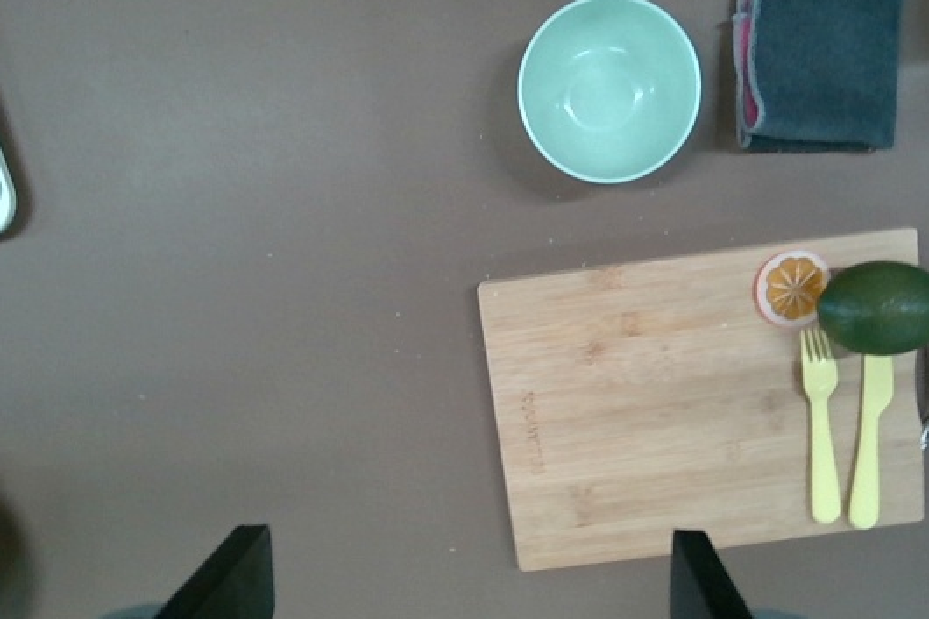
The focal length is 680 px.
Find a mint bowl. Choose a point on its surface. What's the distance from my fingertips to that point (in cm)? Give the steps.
Where the fingertips would meet: pixel (478, 546), depth ≈ 16.4 cm
Mint bowl: pixel (607, 86), depth ≈ 48.0 cm
Forward = object depth - fingertip depth = 48.0 - 16.4 = 31.6 cm
Right of the fingertips ≈ 7.0 cm
Down from the fingertips ≈ -21.0 cm
Distance = √(forward² + right² + down²) = √(31.6² + 7.0² + (-21.0)²) = 38.6 cm
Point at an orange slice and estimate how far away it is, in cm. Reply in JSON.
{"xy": [791, 288], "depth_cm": 49.7}
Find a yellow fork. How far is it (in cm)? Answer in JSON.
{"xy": [821, 425], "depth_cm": 51.7}
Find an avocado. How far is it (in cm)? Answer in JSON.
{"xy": [886, 309], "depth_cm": 44.7}
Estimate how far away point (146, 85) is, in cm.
49.2
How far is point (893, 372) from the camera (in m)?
0.511
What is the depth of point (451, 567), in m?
0.560
